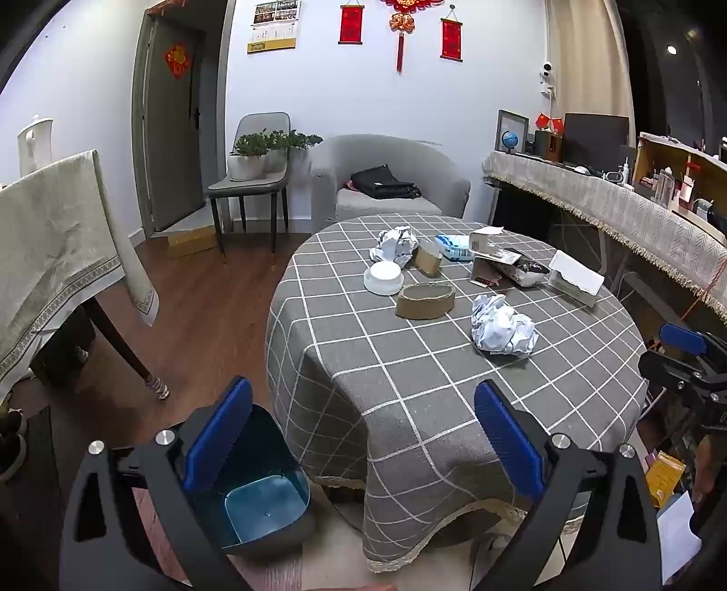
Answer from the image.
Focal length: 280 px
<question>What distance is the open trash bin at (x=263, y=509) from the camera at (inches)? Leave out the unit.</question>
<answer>18</answer>
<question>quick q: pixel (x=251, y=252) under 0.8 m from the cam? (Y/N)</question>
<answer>N.</answer>
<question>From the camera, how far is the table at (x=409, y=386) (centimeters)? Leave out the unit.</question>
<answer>18</answer>
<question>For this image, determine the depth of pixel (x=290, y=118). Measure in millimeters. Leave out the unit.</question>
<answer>1428</answer>
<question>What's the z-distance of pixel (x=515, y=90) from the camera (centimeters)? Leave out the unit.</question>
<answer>125</answer>
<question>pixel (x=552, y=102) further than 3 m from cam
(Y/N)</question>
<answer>N.</answer>
